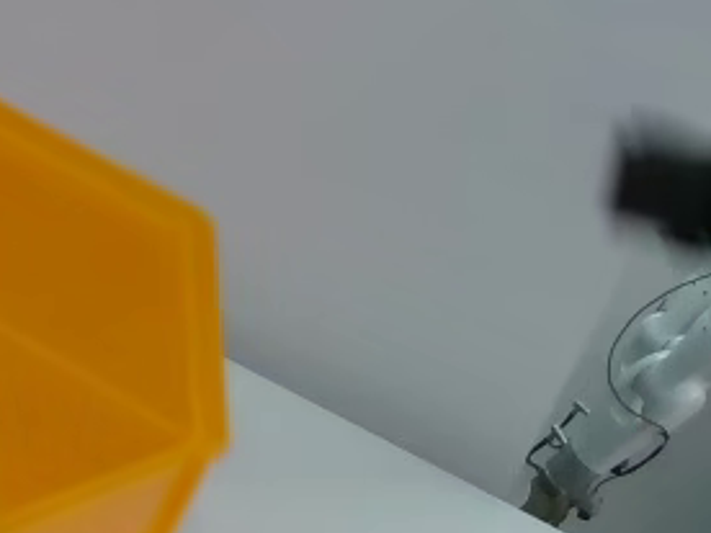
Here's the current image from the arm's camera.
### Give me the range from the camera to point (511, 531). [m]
0.705 m, roughly.

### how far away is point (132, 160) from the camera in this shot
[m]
It's roughly 0.792 m from the lens.

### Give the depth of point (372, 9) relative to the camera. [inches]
Roughly 30.3 in.

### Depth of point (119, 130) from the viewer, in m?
About 0.791 m.

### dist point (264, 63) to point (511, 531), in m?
Estimated: 0.259 m.

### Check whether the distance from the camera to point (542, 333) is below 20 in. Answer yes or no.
no

